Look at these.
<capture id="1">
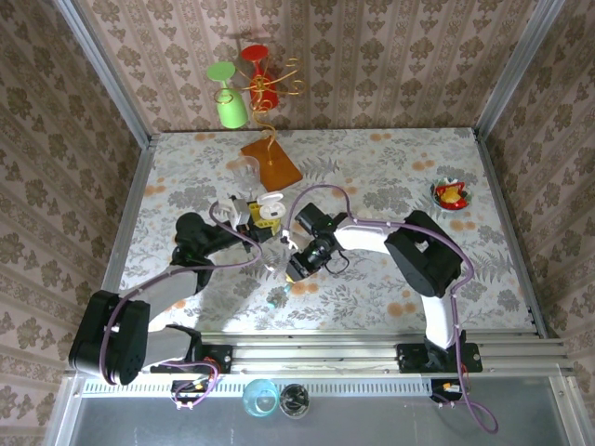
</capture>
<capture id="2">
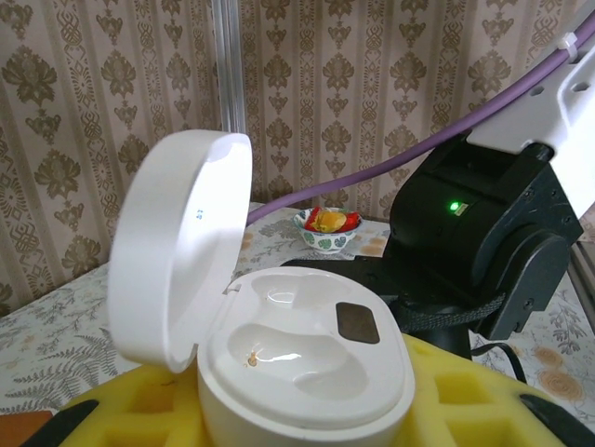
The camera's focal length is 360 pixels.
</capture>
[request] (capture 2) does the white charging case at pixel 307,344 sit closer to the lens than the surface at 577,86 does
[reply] yes
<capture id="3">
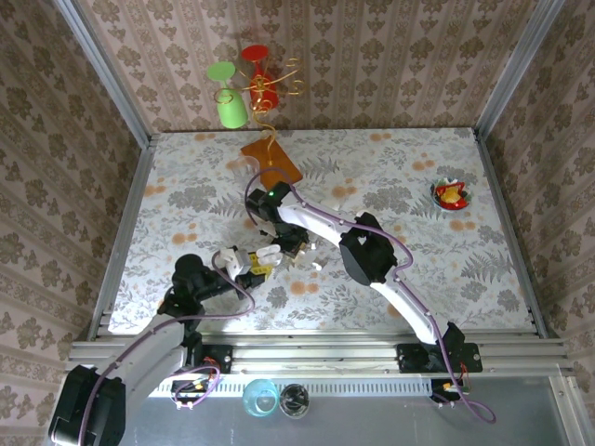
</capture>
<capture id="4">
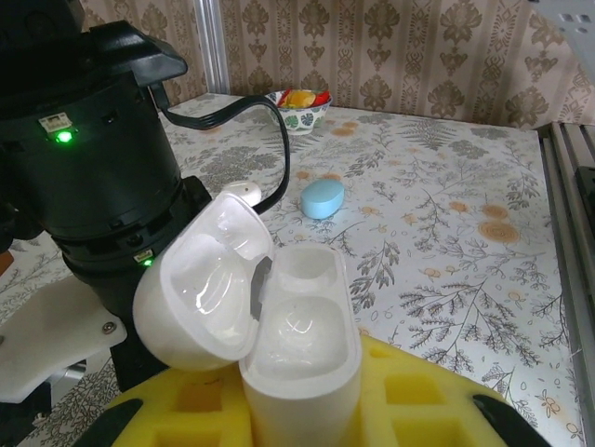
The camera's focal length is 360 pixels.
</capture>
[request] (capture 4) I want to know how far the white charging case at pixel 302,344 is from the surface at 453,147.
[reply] Somewhere around 57.1 cm.
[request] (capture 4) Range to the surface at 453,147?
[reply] Somewhere near 56.1 cm.
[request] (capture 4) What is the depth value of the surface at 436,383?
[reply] It's roughly 6.5 cm from the lens.
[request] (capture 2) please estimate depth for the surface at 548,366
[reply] It's roughly 39.1 cm from the lens.
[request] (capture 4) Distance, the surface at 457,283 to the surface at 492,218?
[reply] About 12.5 cm apart.
